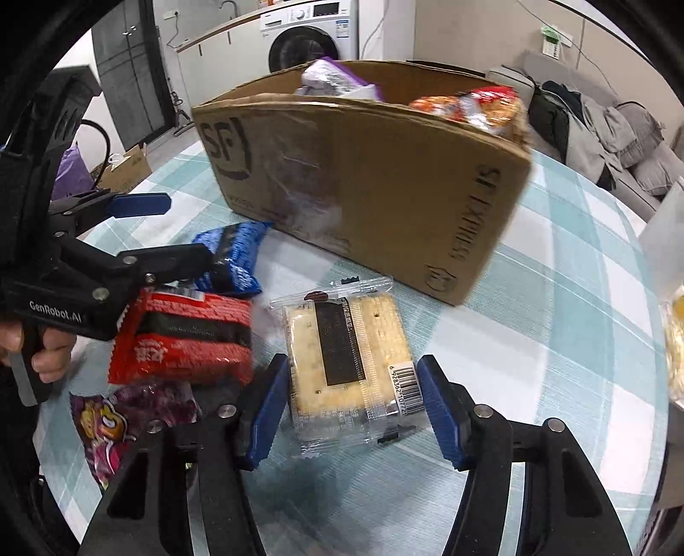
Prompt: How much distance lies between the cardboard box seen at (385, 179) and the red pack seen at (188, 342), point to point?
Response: It's about 116 mm.

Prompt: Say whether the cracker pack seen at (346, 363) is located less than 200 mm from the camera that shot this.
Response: yep

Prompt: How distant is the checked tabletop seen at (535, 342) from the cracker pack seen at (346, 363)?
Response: About 124 mm apart.

